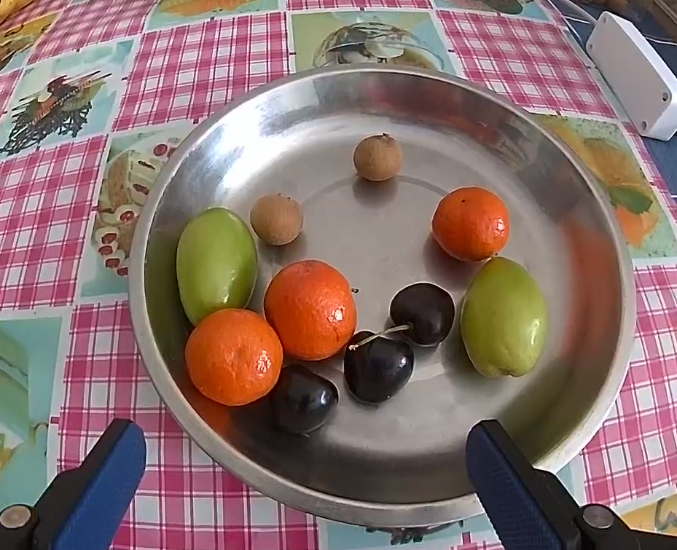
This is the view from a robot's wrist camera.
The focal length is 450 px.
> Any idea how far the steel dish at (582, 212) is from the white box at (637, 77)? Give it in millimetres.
Around 171 mm.
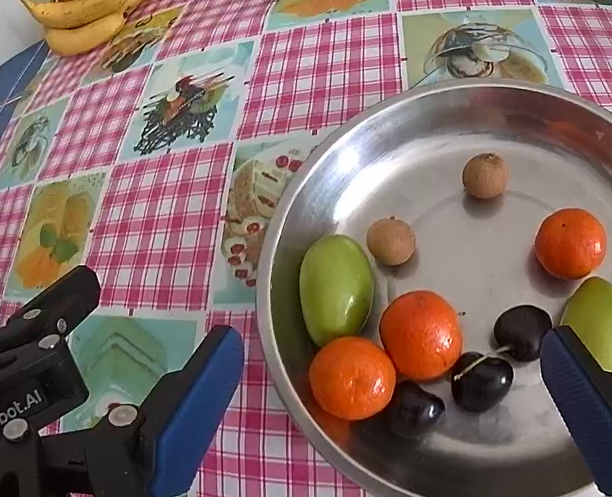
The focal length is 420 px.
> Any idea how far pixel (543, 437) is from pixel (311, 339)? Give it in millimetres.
Around 125 mm.
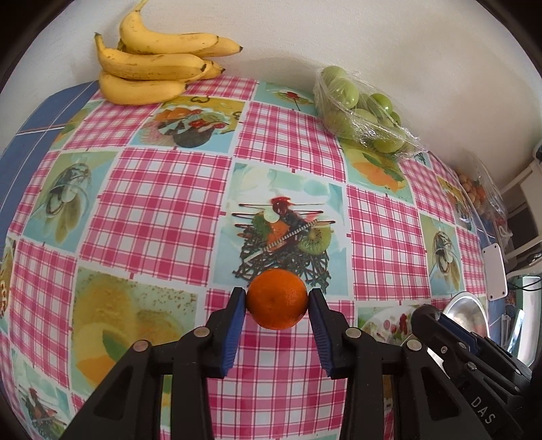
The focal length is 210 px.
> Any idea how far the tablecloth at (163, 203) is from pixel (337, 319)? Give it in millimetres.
Around 158 mm.
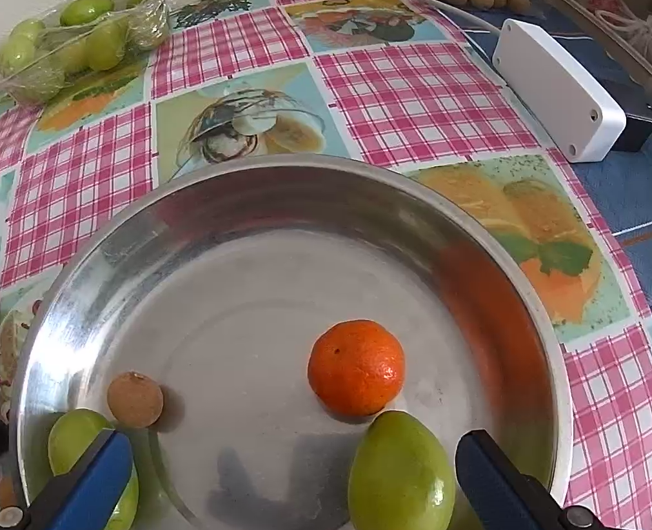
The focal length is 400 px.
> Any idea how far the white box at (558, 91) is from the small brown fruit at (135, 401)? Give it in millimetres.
Around 295 mm.
